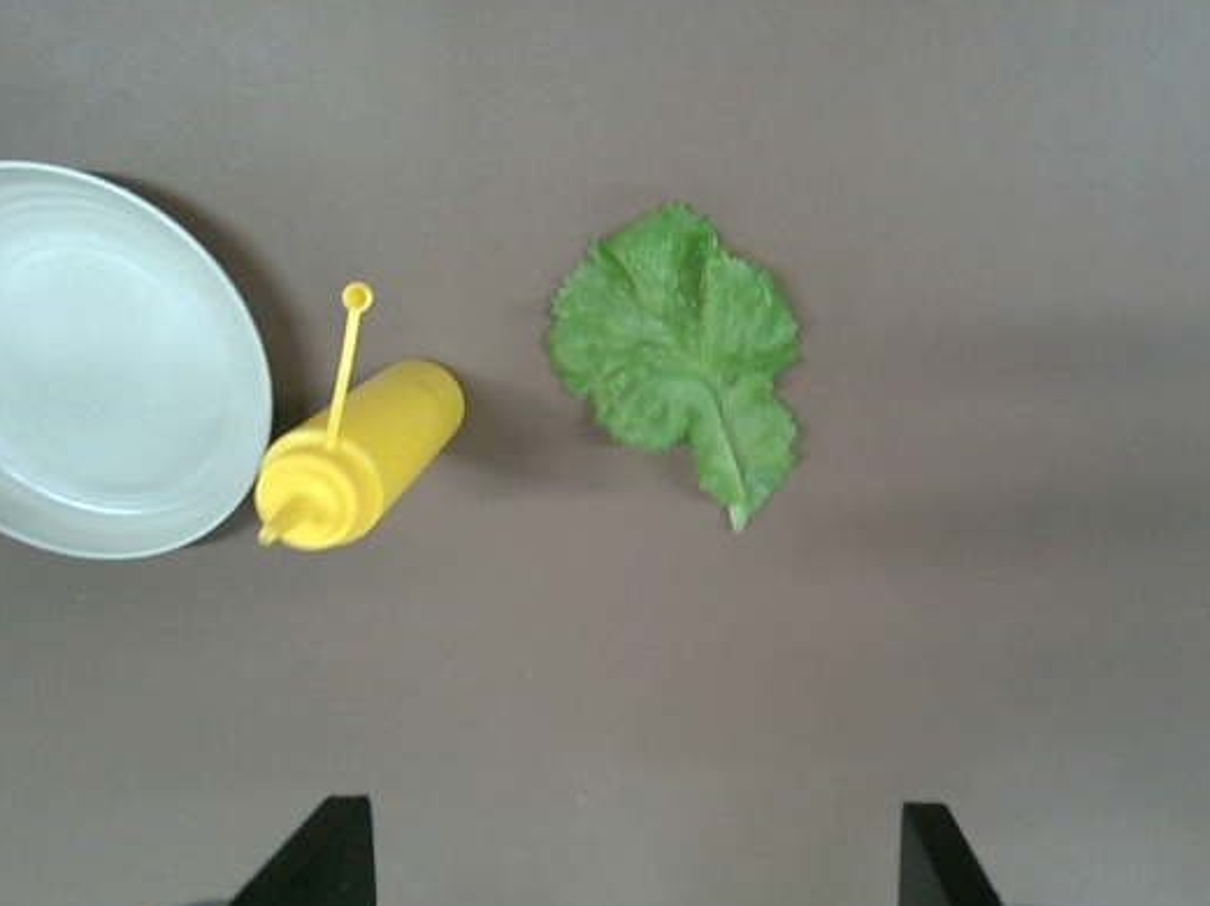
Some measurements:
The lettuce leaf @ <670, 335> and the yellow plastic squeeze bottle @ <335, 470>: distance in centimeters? Somewhere around 18.4 centimetres.
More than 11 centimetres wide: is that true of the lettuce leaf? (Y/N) Y.
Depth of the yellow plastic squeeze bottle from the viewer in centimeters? Looks like 33.2 centimetres.
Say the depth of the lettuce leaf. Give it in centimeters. 45.3 centimetres or so.
